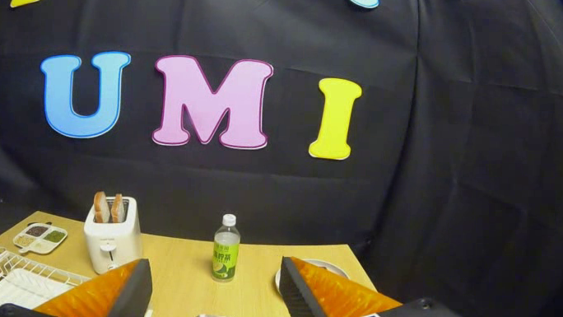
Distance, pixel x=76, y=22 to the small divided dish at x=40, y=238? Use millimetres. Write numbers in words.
Eight hundred twenty-three millimetres.
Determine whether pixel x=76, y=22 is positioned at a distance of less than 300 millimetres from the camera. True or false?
False.
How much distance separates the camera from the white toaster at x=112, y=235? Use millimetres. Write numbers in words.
Four hundred seventy-five millimetres.
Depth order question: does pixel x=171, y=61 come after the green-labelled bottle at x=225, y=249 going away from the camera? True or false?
True.
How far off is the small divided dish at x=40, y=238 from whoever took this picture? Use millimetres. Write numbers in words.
Five hundred twenty-one millimetres.
